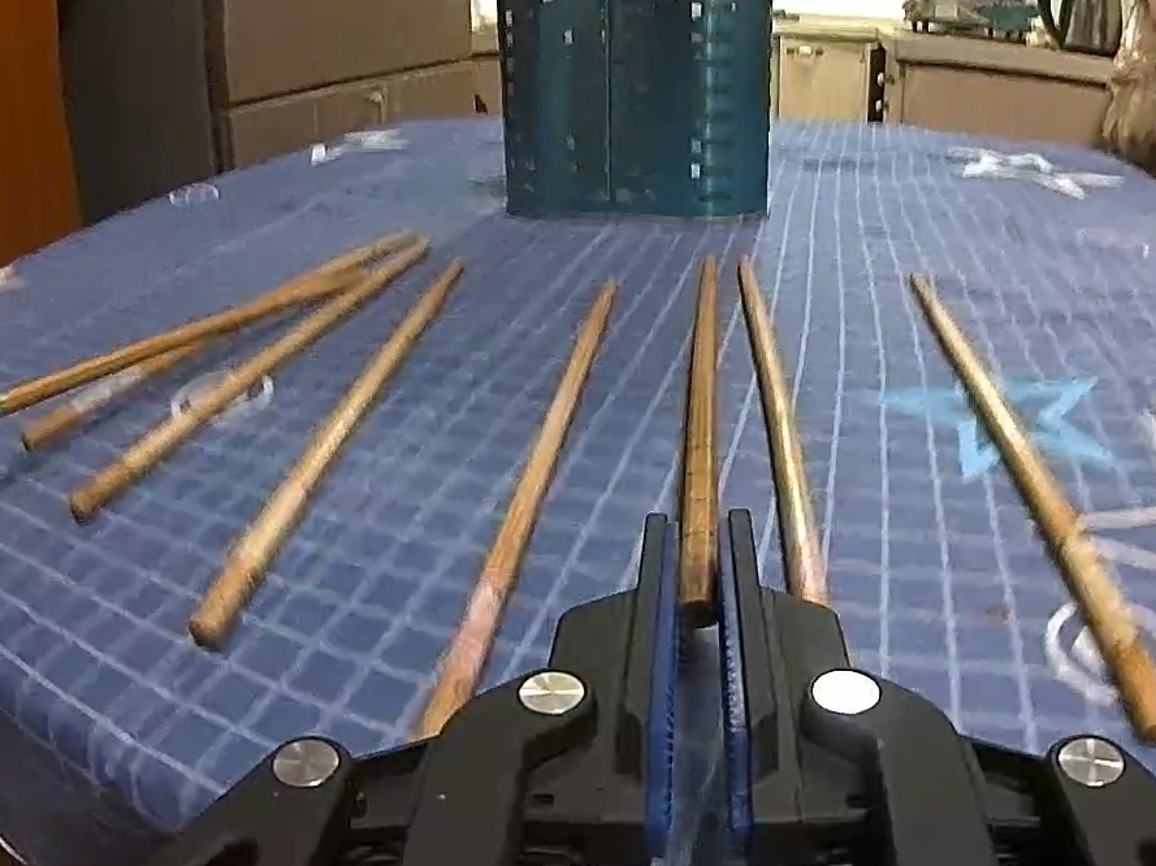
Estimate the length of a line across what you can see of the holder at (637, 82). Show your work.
Real size ≈ 14.4 cm
Edges: (499, 85), (770, 85)
Apparent size = 770 - 499 = 271 px
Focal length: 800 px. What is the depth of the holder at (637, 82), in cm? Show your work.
Distance from the camera = focal length * real size / apparent size = 800 * 14.4 / 271 = 42.5 cm
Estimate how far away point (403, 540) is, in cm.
16.5
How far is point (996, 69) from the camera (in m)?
1.477
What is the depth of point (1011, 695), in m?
0.122
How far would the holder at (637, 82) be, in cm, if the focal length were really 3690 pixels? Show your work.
Distance from the camera = focal length * real size / apparent size = 3690 * 14.4 / 271 = 196.1 cm
